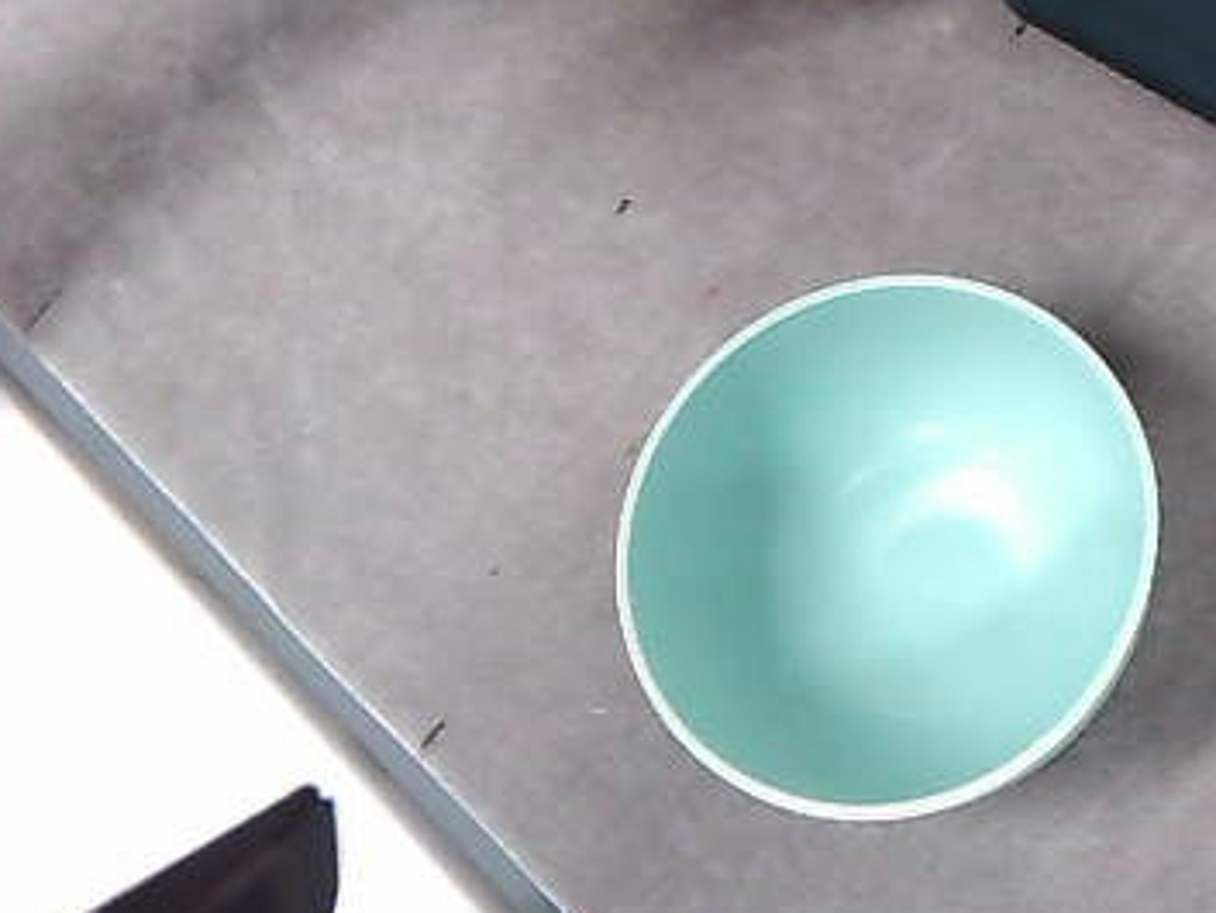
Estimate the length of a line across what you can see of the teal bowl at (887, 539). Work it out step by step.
Actual size ≈ 12.0 cm
Opposite edges: (887, 277), (887, 821)
Size in the image = 821 − 277 = 544 px
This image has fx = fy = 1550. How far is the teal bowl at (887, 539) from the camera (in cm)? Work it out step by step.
Depth = focal length × actual size / size in the image = 1550 × 12.0 / 544 = 34.2 cm
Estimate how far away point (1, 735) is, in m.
0.452
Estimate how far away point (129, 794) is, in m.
0.430
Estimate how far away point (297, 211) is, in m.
0.488
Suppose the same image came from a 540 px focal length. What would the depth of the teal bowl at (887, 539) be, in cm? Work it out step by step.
Depth = focal length × actual size / size in the image = 540 × 12.0 / 544 = 11.9 cm
